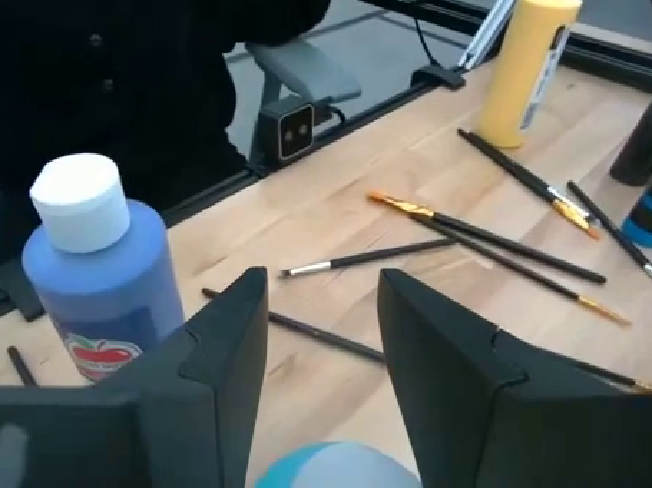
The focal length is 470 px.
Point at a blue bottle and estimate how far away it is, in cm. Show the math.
Location: (103, 282)
Edge pixels: (36, 292), (163, 223)
Span in pixels = sqrt((163 - 36)^2 + (292 - 223)^2) = 145 px
Actual span ≈ 4.7 cm
Distance = focal length * actual span / span in pixels = 470 * 4.7 / 145 = 15.2 cm
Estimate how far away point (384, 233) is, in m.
0.368
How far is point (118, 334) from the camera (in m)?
0.162
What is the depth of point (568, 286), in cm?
33.1
